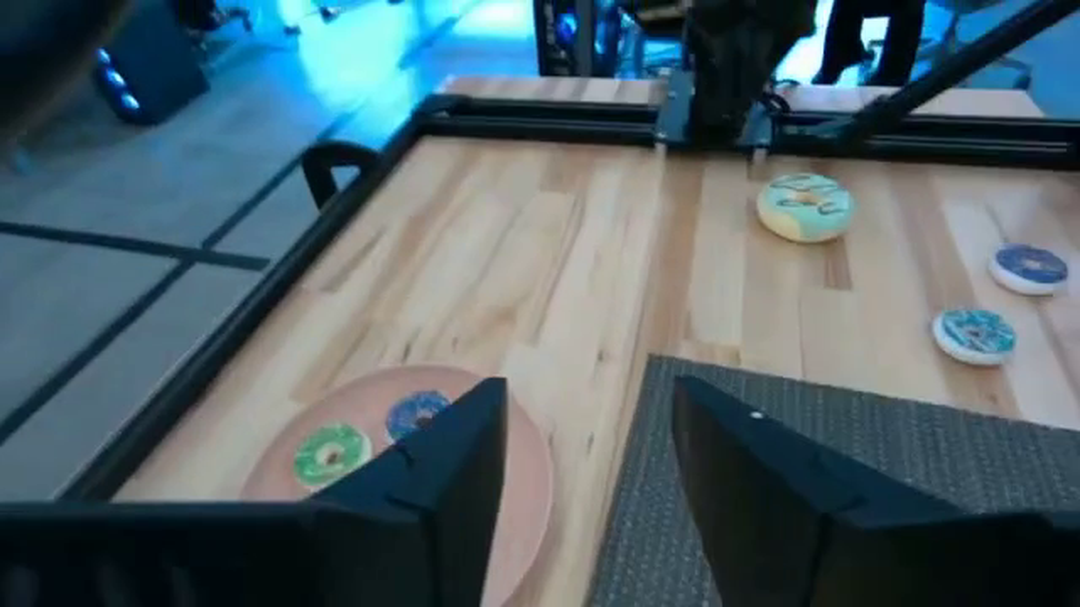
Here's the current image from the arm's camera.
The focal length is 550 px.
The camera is 32.4 centimetres above the work surface.
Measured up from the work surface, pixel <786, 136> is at 1.7 centimetres.
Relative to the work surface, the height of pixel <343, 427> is 2.2 centimetres.
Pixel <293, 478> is 1.8 centimetres above the work surface.
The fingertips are 23.3 centimetres off the work surface.
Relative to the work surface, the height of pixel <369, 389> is 1.9 centimetres.
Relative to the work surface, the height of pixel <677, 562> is 0.0 centimetres.
